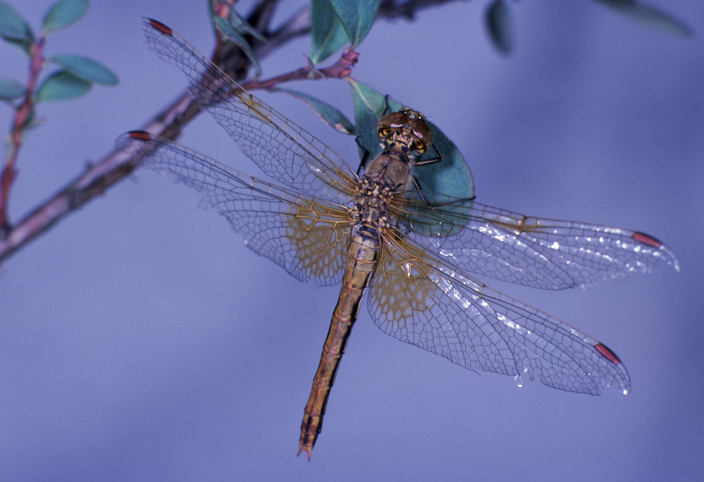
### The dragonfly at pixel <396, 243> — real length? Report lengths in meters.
about 0.053 m

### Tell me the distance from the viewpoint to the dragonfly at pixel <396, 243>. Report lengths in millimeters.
about 67 mm

